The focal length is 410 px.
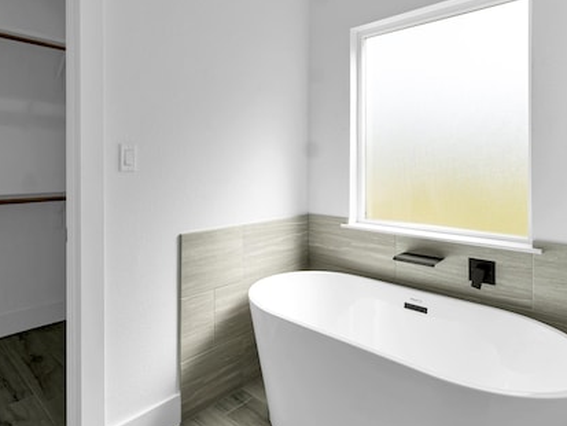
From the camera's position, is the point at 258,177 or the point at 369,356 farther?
the point at 258,177

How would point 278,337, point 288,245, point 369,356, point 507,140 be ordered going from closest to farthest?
point 369,356, point 278,337, point 507,140, point 288,245

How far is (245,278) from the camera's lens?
2.37 metres

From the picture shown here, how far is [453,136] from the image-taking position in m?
2.37

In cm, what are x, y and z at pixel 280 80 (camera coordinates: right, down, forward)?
(-3, -82, 259)

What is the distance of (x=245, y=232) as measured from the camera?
2.35 metres

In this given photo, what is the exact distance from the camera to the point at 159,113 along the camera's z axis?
73.9 inches

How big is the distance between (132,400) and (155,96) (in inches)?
54.7

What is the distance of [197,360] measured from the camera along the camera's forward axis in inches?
83.0

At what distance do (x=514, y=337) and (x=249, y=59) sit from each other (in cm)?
192

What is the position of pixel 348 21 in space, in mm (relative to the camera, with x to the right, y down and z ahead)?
(385, -1176, 2596)

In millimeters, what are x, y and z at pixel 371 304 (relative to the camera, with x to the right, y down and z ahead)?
(482, 512, 2348)

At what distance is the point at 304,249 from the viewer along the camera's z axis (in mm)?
2828

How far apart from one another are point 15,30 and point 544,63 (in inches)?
120

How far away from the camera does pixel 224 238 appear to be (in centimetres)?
222

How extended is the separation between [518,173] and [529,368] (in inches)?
36.1

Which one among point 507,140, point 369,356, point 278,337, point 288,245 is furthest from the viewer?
point 288,245

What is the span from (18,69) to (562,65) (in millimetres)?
3280

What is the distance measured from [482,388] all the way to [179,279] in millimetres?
1347

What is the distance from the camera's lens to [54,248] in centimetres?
314

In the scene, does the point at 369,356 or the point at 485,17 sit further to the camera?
the point at 485,17

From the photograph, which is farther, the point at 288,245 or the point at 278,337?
the point at 288,245

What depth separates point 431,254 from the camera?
7.51 feet
